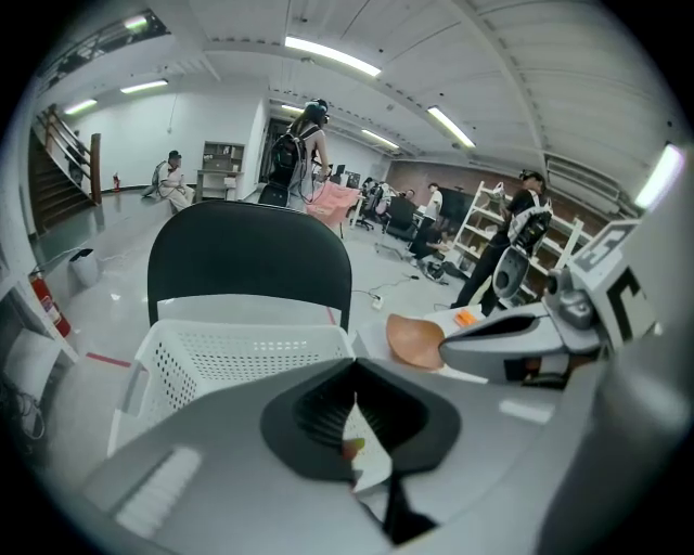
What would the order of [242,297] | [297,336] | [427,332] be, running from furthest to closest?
[242,297], [427,332], [297,336]

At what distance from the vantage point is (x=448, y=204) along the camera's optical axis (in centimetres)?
346.5

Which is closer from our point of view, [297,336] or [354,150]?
[297,336]

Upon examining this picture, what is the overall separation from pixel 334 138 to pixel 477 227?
5.009 m

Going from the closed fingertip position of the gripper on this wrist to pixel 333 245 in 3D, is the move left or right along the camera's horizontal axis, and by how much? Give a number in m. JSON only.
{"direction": "left", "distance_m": 0.048}

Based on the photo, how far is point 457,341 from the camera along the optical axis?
0.124 meters

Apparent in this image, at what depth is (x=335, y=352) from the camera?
0.302m

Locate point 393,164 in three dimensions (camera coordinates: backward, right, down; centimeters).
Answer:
(-558.6, 159.8, -446.3)

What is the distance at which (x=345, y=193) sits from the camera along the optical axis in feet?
8.155

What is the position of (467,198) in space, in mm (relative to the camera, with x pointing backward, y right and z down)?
(-3047, 2618, -1784)

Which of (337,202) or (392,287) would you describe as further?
(337,202)

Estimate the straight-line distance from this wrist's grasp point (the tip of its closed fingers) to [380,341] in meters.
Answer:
0.470

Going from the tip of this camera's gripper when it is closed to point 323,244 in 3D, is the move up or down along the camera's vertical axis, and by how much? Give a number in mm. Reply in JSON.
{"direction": "up", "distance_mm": 122}

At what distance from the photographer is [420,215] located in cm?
404.6

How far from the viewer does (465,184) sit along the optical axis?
3.335m

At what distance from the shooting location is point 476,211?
2959mm

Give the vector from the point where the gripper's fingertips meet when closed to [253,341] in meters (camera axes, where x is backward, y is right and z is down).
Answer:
(-0.147, -0.186, 0.063)

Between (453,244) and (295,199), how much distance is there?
326.2 centimetres

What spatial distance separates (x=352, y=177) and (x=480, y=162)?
10.616ft

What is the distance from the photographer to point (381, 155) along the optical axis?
508.5 centimetres

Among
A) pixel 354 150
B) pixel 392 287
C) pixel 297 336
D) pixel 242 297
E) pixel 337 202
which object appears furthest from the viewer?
pixel 354 150

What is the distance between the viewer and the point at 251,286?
29.5 centimetres

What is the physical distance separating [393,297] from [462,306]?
2.466 ft

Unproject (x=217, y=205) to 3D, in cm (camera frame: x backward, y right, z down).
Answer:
(-23.9, -25.1, -13.4)

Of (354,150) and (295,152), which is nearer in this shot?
(295,152)

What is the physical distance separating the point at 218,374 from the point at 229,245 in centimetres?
28.6

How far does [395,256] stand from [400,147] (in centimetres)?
409.4
